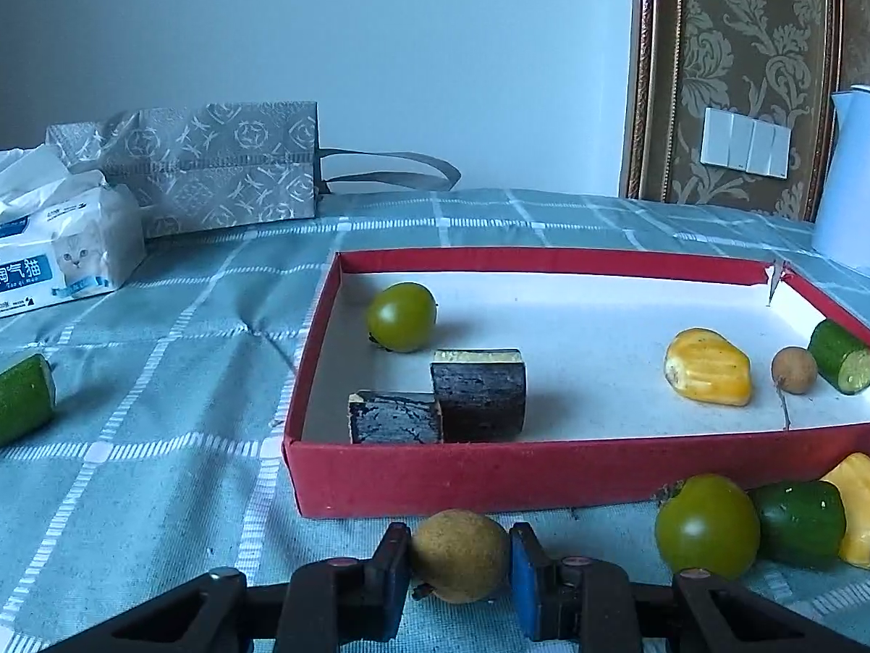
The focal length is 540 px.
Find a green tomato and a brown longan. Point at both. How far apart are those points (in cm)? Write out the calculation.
Green tomato: at (402, 316), depth ~ 26.1 cm
Brown longan: at (459, 553), depth ~ 13.5 cm
Gap across the image ~ 8.6 cm
Depth gap = 26.1 - 13.5 = 12.6 cm
Total distance = sqrt(gap across the image**2 + depth gap**2) = sqrt(8.6**2 + 12.6**2) = 15.3 cm
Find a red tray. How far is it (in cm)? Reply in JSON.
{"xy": [465, 486], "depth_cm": 17.5}
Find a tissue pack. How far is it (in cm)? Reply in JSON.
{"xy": [56, 251], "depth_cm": 31.9}
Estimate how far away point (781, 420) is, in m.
0.241
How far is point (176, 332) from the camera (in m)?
0.298
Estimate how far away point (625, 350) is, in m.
0.288
